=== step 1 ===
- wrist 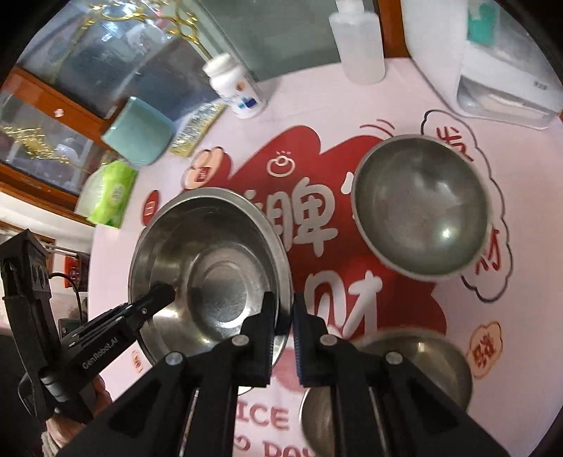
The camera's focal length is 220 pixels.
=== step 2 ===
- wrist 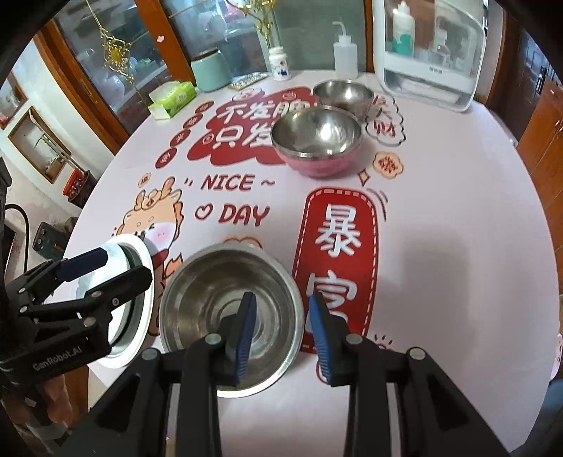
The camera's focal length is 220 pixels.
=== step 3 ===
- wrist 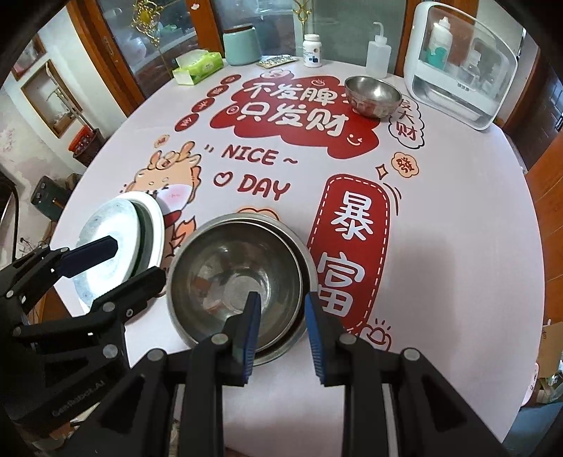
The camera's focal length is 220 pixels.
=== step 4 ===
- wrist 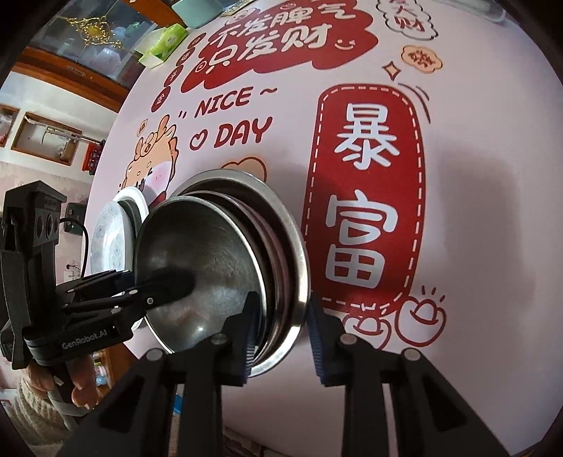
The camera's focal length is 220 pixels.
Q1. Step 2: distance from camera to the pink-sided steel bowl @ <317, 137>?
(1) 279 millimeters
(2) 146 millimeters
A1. 1

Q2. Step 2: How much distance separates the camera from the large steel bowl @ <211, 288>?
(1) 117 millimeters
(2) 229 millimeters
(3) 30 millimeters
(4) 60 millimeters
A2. 2

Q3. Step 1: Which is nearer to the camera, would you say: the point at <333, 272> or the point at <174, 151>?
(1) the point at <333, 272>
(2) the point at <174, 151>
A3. 1

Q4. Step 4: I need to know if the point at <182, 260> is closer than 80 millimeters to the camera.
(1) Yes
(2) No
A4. 2

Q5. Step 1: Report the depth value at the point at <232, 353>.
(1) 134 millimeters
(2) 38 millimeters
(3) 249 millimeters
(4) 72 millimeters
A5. 4

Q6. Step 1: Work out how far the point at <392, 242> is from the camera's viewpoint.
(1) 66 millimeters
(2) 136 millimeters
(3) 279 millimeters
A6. 2

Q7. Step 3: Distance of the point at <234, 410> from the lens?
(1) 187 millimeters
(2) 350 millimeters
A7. 1

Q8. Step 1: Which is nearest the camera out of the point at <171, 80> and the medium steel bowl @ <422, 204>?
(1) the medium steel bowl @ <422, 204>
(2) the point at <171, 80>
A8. 1

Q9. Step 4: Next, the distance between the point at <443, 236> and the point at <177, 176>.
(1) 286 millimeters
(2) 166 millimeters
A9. 1

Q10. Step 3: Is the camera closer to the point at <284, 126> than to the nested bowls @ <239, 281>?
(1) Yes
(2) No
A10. 2

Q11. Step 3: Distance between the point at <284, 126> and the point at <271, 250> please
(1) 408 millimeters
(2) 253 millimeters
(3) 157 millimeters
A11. 2

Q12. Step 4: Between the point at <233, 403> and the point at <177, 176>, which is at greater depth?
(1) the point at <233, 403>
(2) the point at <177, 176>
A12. 2

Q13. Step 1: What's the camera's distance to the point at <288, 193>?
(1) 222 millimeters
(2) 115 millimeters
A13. 1

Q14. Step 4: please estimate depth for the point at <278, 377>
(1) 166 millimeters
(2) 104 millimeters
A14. 1

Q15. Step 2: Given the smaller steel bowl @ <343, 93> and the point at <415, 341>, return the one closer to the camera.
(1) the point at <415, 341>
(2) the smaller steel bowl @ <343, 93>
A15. 1

